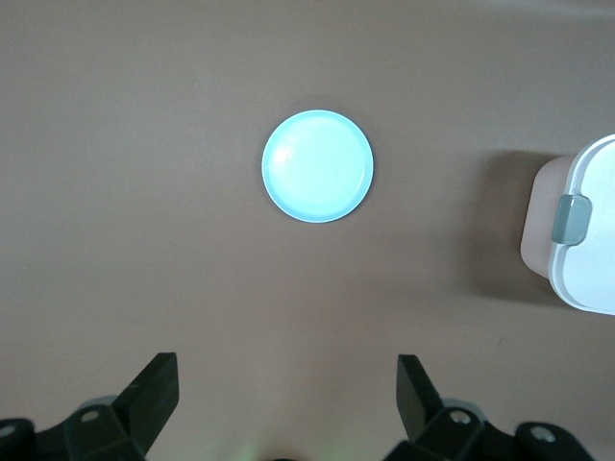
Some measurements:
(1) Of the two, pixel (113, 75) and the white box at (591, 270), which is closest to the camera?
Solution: The white box at (591, 270)
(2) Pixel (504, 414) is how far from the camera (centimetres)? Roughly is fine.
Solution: Around 69 centimeters
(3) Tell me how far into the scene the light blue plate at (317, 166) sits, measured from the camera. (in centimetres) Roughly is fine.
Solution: Around 63 centimeters
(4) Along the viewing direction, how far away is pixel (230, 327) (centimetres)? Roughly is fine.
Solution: Around 69 centimeters
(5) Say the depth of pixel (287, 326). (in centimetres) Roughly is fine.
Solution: Around 68 centimeters
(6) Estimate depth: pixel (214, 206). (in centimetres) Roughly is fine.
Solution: Around 66 centimeters
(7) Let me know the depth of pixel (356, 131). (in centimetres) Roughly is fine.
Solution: Around 61 centimeters
